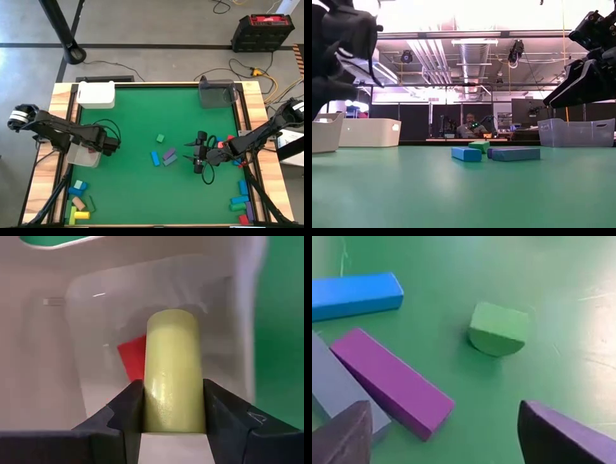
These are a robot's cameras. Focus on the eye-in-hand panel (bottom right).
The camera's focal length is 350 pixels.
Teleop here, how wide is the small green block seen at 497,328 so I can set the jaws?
39 mm.
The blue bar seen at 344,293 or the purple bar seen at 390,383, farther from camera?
The blue bar.
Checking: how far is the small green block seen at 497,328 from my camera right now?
236 mm.
